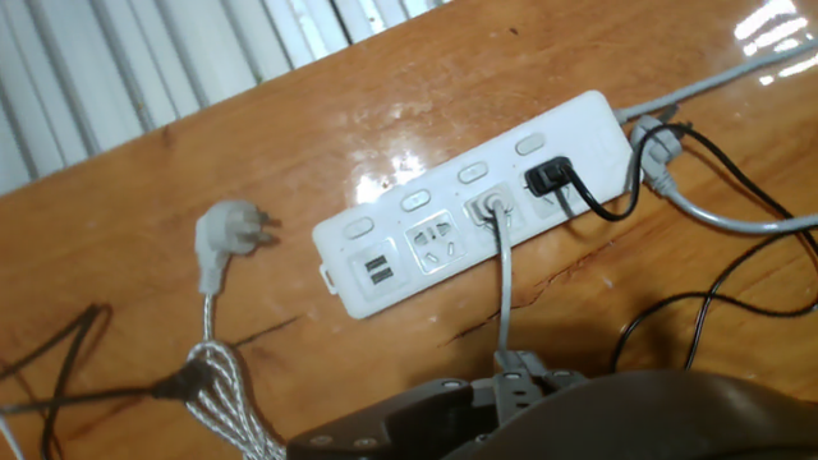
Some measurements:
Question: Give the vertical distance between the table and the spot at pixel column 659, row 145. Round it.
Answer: 1 in

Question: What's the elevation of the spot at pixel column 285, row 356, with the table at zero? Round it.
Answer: 0 in

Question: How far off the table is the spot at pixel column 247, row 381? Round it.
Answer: 0 in

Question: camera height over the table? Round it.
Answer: 16 in

